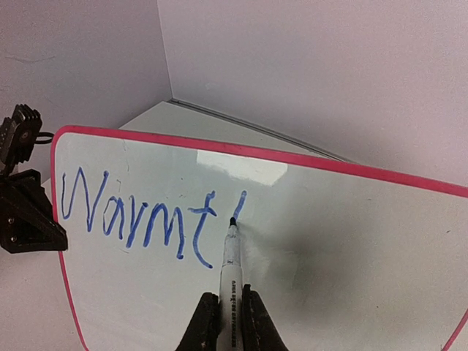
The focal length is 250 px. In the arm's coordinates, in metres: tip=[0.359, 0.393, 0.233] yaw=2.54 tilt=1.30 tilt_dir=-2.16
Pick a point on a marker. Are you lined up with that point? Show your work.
Marker: pixel (229, 339)
Where the gripper would land, going straight down: (233, 302)
Error right in the picture ≈ -0.001 m
Error up in the picture ≈ -0.019 m
Picture right, in the arm's axes = (cos(yaw), sin(yaw)) = (cos(2.54), sin(2.54)) = (-0.824, 0.566)
Picture up, in the arm's axes = (-sin(yaw), cos(yaw)) = (-0.566, -0.824)
Move = error right * picture right + error up * picture up = -0.001 * (-0.824, 0.566) + (-0.019) * (-0.566, -0.824) = (0.012, 0.015) m
Target = tip + move = (0.359, 0.393) + (0.012, 0.015) = (0.371, 0.408) m
Distance to move = sqrt(0.012^2 + 0.015^2) = 0.019 m
Lined up (within 0.02 m)? 0.019 < 0.02, so yes
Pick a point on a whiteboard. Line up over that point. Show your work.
Whiteboard: pixel (355, 259)
Where the gripper would land, going straight down: (233, 302)
Error right in the picture ≈ 0.068 m
Error up in the picture ≈ 0.026 m
Picture right, in the arm's axes = (cos(yaw), sin(yaw)) = (cos(2.54), sin(2.54)) = (-0.824, 0.566)
Picture up, in the arm's axes = (-sin(yaw), cos(yaw)) = (-0.566, -0.824)
Move = error right * picture right + error up * picture up = 0.068 * (-0.824, 0.566) + 0.026 * (-0.566, -0.824) = (-0.071, 0.017) m
Target = tip + move = (0.359, 0.393) + (-0.071, 0.017) = (0.288, 0.410) m
Distance to move = sqrt((-0.071)^2 + 0.017^2) = 0.073 m
Lined up already (within 0.02 m)? 0.073 >= 0.02, so no
